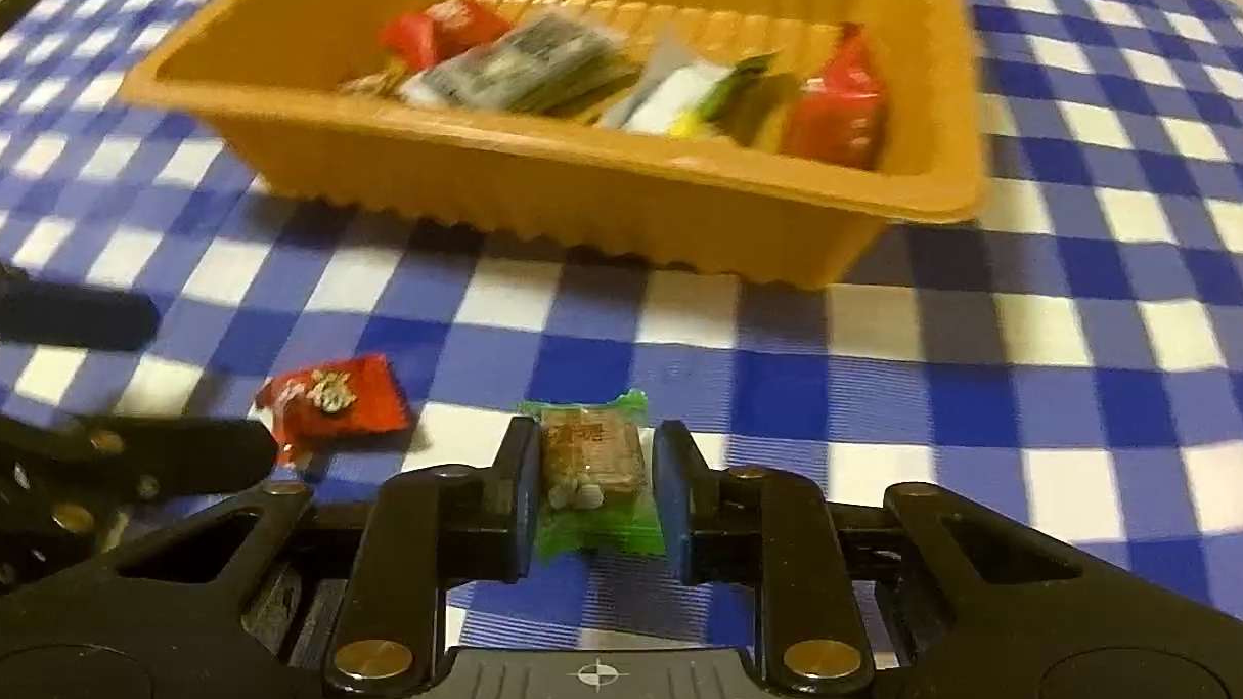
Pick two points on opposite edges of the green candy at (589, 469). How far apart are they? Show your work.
Physical size ~ 2.6 cm
Endpoints: (581, 404), (599, 549)
Apparent size = sqrt((599 - 581)**2 + (549 - 404)**2) = 146 px
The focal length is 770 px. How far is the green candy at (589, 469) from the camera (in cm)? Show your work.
Distance from the camera = focal length * physical size / apparent size = 770 * 2.6 / 146 = 13.7 cm
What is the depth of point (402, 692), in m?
0.053
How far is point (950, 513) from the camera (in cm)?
7.7
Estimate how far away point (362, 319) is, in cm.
22.8
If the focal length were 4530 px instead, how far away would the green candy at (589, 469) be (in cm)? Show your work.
Distance from the camera = focal length * physical size / apparent size = 4530 * 2.6 / 146 = 80.7 cm
